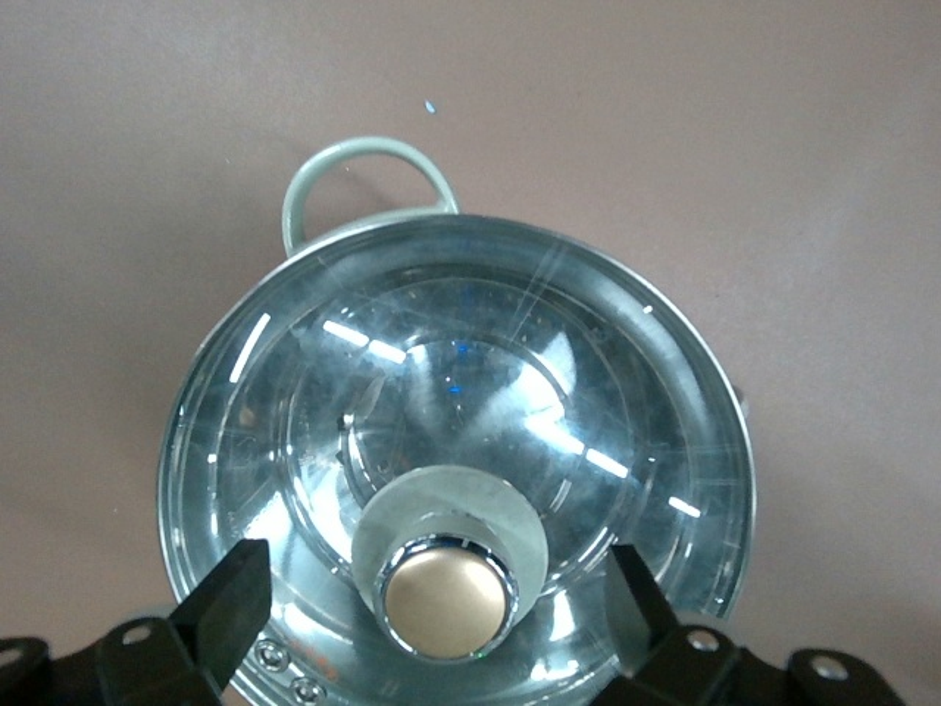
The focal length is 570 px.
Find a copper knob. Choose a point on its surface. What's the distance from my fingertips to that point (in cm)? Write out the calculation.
Where the fingertips would meet: at (439, 574), depth: about 16.4 cm
Copper knob: at (449, 592), depth: about 18.0 cm
Forward = object depth - fingertip depth = 18.0 - 16.4 = 1.6 cm
Right of the fingertips: about 0.2 cm
Down from the fingertips: about 1.1 cm
Total distance = sqrt(forward^2 + right^2 + down^2) = sqrt(1.6^2 + 0.2^2 + 1.1^2) = 2.0 cm
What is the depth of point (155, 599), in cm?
38.0
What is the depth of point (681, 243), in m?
0.343
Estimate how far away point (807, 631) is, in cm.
38.2
